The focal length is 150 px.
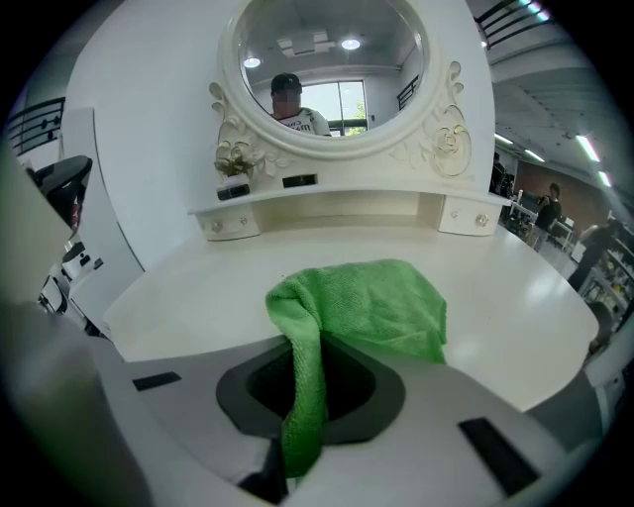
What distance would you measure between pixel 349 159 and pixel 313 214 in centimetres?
16.0

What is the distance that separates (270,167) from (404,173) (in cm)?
32.6

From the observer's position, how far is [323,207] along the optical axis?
371mm

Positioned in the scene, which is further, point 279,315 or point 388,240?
point 388,240

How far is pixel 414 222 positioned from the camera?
0.301 meters

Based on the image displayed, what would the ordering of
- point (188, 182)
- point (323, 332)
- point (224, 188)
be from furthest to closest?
point (188, 182)
point (224, 188)
point (323, 332)

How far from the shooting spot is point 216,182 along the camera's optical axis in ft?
1.293

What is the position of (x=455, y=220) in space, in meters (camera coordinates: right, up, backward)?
(0.267, 0.071, -0.228)

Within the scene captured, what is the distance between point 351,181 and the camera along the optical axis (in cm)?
32.8

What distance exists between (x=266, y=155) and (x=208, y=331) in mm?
378

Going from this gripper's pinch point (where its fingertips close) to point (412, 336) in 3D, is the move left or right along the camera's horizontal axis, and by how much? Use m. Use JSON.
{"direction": "right", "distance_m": 0.087}

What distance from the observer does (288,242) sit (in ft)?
0.905

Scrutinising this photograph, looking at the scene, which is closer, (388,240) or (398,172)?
(388,240)

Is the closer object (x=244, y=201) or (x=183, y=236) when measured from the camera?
(x=244, y=201)

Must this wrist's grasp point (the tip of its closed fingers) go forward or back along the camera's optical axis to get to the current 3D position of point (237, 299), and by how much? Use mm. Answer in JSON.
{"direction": "forward", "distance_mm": 59}

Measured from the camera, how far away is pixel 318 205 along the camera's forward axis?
37.0cm

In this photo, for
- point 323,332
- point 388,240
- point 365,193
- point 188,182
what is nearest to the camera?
point 323,332

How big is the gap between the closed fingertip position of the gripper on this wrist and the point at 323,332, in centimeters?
1.2

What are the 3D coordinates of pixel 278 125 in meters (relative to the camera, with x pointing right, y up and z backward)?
(-0.091, 0.295, -0.266)

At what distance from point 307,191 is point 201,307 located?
0.786 feet

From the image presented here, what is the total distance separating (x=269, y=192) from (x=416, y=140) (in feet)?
1.124

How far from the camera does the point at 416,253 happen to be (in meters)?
0.202

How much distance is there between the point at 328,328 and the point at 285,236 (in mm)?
226

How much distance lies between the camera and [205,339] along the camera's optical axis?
0.121 metres

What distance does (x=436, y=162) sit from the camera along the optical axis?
10.52 inches

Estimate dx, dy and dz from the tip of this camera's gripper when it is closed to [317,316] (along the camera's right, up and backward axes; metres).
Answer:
(0.006, 0.006, -0.005)

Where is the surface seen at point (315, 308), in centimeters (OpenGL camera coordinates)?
(-0.3, -4.1, -11.4)
